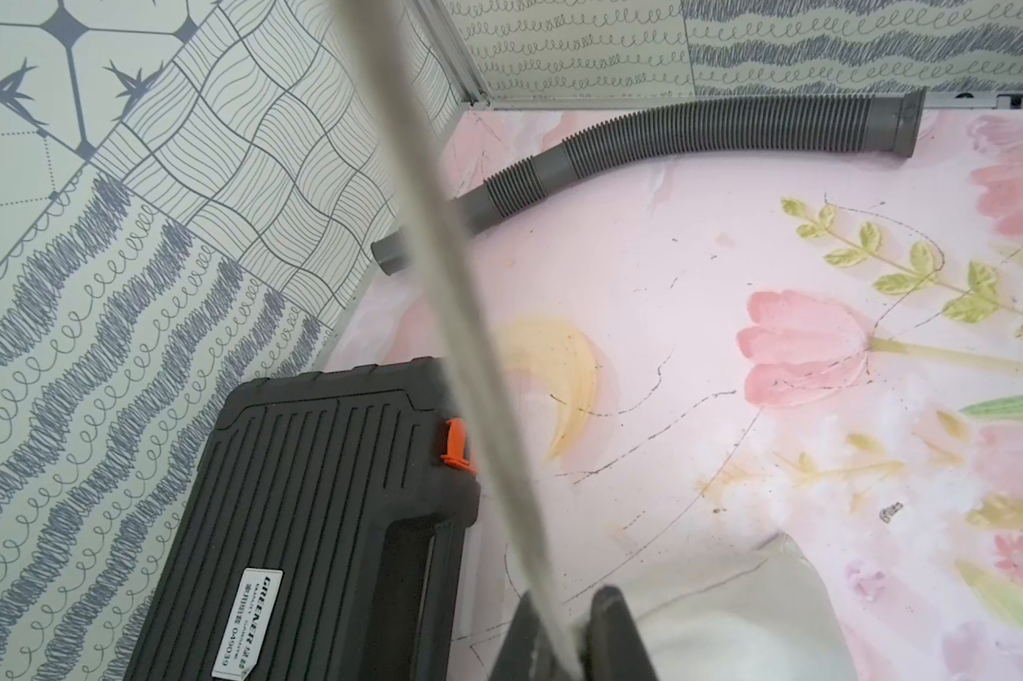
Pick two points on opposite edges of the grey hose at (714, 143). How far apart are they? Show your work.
Physical size ≈ 42.7 cm
Opposite edges: (478, 186), (922, 107)
Apparent size = √((922 − 478)² + (186 − 107)²) = 451 px
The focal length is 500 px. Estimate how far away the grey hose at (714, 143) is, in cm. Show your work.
Depth = focal length × physical size ÷ apparent size = 500 × 42.7 ÷ 451 = 47.3 cm
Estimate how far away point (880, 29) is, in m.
0.491
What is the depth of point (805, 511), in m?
0.357
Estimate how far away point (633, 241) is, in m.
0.512
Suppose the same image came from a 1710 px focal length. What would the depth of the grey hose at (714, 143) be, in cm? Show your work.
Depth = focal length × physical size ÷ apparent size = 1710 × 42.7 ÷ 451 = 161.9 cm
